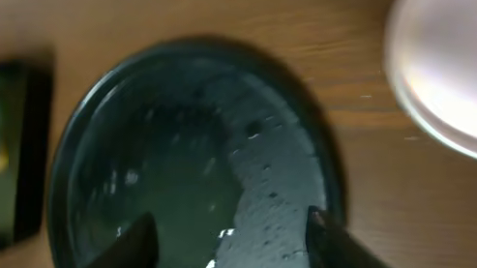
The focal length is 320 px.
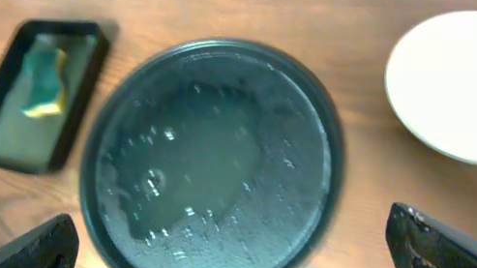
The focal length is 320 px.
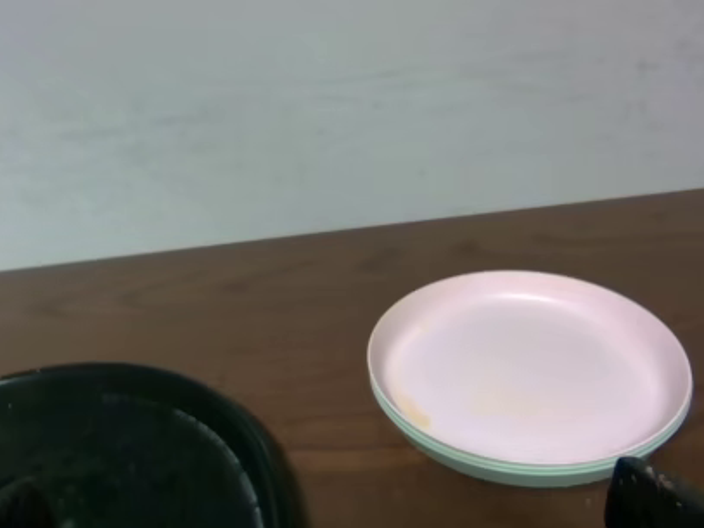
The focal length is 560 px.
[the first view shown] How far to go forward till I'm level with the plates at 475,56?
17.9 centimeters.
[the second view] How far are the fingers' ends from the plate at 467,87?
42.0 centimeters.
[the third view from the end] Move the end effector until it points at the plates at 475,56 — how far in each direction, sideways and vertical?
Right 20.2 centimeters, up 1.3 centimeters.
